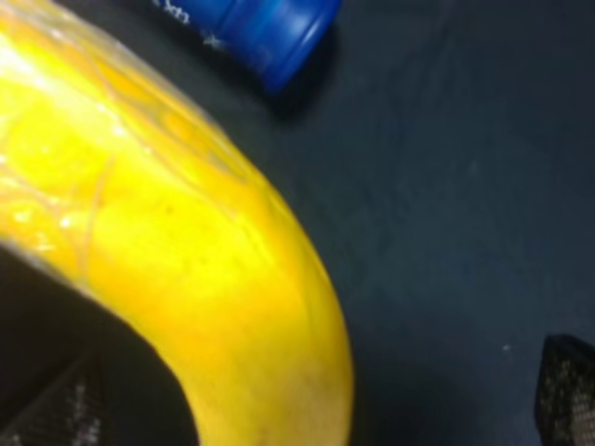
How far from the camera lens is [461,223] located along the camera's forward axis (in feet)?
1.010

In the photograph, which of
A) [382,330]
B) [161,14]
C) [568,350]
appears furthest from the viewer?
[382,330]

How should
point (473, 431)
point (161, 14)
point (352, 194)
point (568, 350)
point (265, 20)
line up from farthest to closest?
point (473, 431) > point (352, 194) > point (161, 14) > point (265, 20) > point (568, 350)

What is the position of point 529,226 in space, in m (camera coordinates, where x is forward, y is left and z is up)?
(0.314, -0.127, -0.001)

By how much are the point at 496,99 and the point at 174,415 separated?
0.788ft

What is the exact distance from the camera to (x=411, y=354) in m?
0.326

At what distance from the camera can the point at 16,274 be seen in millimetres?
279

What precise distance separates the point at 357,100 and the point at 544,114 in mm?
100

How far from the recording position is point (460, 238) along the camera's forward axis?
1.018 feet

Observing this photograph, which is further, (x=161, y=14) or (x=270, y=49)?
(x=161, y=14)

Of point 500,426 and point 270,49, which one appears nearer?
point 270,49

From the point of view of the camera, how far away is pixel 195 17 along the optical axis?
21.4 cm

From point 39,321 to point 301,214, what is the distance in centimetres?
14.2

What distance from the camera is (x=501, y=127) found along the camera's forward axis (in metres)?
0.296

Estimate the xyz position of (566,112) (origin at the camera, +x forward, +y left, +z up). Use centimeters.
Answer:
(29.9, -14.0, 5.8)

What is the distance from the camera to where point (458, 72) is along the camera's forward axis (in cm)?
28.5

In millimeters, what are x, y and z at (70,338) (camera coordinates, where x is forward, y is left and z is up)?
(292, 117, -59)

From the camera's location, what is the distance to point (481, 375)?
13.25 inches

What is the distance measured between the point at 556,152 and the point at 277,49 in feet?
0.567

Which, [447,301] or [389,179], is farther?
[447,301]

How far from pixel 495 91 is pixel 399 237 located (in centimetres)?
8.9

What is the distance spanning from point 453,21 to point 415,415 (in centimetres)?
22.1

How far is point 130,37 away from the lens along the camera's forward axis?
0.257 m
